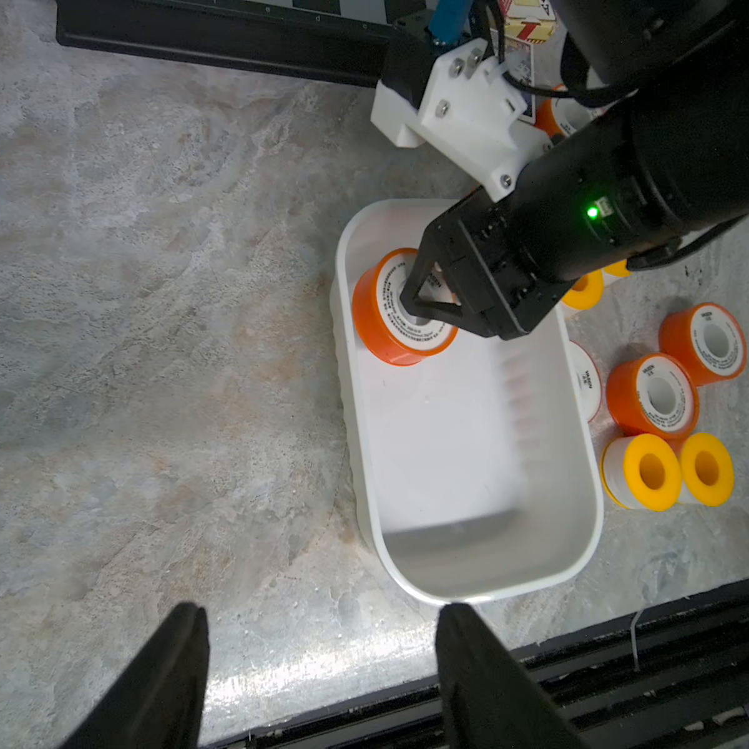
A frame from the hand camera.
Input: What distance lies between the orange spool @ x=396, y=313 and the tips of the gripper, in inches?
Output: 8.2 inches away.
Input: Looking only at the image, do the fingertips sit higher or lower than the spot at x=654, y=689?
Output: The fingertips are higher in the image.
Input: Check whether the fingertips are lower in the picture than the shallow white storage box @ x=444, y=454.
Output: Yes.
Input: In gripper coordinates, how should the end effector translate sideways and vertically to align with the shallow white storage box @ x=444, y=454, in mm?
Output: Go 93 millimeters right and 105 millimeters down.
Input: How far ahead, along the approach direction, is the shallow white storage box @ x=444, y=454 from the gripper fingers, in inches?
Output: Estimated 7.9 inches.
